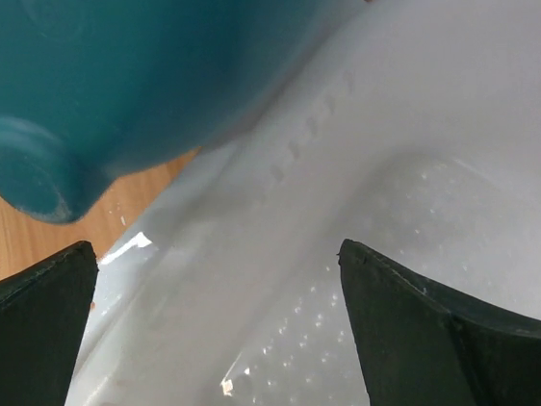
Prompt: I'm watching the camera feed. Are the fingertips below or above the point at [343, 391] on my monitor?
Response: In the image, the fingertips are above the point at [343, 391].

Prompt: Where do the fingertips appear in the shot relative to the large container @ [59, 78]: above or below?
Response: The fingertips appear below the large container @ [59, 78] in the shot.

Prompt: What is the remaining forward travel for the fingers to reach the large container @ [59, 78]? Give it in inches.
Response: Something like 0.2 in.

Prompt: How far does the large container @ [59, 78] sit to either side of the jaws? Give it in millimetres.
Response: 33 mm to the left, roughly.

